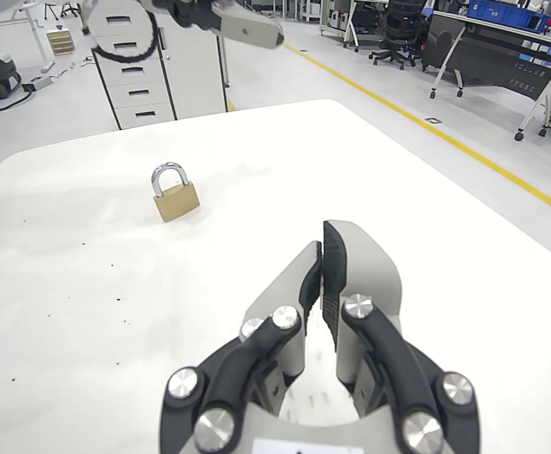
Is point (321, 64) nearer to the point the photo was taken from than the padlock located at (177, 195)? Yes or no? No
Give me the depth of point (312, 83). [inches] 121.7 inches
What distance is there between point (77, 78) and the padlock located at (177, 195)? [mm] 3957 millimeters
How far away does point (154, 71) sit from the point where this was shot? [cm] 192.2 centimeters
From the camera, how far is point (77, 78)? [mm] 3271 millimeters
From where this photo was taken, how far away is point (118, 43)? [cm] 175.9 centimeters
